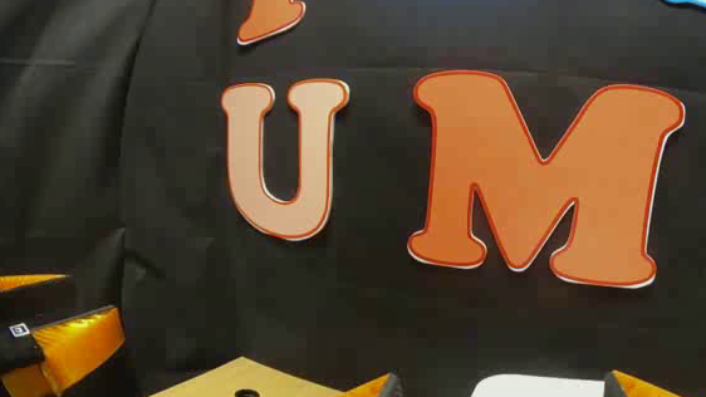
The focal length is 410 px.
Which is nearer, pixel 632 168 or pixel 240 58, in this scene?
pixel 632 168

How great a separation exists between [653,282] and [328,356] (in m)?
0.562

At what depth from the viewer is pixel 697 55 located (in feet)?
1.124

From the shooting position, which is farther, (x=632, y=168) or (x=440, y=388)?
(x=440, y=388)

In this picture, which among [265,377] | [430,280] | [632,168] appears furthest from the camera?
[265,377]

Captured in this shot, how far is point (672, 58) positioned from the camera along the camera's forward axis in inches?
14.26

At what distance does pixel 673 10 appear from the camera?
35.1 centimetres

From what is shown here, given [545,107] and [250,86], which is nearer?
[545,107]

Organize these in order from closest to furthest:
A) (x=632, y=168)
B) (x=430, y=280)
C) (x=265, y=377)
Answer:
(x=632, y=168)
(x=430, y=280)
(x=265, y=377)

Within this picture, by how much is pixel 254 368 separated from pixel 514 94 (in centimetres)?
79.0

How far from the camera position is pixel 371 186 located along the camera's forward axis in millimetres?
596

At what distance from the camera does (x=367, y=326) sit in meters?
0.635

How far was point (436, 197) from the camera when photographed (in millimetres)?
546

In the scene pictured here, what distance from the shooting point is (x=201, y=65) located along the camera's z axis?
750 mm

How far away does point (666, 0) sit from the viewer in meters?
0.354

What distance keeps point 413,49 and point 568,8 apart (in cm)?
22.8

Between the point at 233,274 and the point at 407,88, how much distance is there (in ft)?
1.782

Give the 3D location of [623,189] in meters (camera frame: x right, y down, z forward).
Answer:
(0.329, -0.015, 0.412)

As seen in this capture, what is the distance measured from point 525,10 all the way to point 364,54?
247mm

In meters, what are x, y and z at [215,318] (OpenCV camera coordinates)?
(-0.318, 0.279, 0.808)

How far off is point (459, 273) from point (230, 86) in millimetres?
576

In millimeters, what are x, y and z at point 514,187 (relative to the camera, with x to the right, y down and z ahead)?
(207, -16, 487)

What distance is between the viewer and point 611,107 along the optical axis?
0.409 metres
